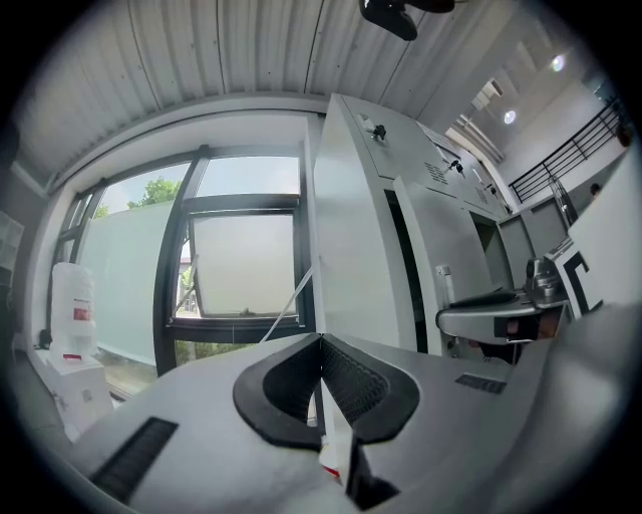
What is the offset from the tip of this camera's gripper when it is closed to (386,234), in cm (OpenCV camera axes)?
(8.6, -8.7, 9.6)

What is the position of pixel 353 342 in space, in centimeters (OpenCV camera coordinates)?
(2.0, 5.3, 8.7)

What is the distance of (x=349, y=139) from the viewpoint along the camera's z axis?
28.4 cm

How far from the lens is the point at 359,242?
27.1 centimetres

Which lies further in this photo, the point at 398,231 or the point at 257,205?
the point at 257,205

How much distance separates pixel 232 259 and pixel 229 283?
0.565 feet

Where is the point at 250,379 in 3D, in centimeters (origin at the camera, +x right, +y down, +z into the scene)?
(-2.8, 4.9, 4.7)

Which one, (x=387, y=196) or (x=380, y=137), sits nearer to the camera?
(x=387, y=196)

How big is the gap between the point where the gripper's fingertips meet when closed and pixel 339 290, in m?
0.28

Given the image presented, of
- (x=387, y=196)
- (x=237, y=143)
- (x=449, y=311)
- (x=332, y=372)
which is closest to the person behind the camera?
(x=332, y=372)

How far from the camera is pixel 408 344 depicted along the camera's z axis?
0.532ft

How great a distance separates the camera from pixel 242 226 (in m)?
1.02

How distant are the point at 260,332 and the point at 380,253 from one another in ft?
2.64

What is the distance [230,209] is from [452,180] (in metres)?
1.22

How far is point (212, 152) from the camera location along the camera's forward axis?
1078 millimetres

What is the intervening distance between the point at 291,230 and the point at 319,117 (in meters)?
1.00

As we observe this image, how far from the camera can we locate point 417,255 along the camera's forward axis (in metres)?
0.18

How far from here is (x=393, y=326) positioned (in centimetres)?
17.5

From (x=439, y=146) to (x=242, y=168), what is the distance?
1.42 meters

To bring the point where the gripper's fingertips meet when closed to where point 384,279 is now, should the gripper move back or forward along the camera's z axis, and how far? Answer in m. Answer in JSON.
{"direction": "forward", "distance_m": 0.087}

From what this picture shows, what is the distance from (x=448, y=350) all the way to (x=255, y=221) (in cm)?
117.0

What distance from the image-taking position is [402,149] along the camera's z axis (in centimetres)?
30.7

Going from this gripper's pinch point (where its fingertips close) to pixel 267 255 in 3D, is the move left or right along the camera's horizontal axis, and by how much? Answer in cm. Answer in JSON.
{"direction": "left", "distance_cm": 38.7}

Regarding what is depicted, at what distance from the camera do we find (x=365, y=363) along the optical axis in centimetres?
6.1

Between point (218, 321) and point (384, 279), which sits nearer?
point (384, 279)

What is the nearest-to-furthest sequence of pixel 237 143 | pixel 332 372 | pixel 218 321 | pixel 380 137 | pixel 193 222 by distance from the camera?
pixel 332 372 < pixel 380 137 < pixel 218 321 < pixel 193 222 < pixel 237 143

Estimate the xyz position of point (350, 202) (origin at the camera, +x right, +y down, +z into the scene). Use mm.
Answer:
(60, -116, 301)
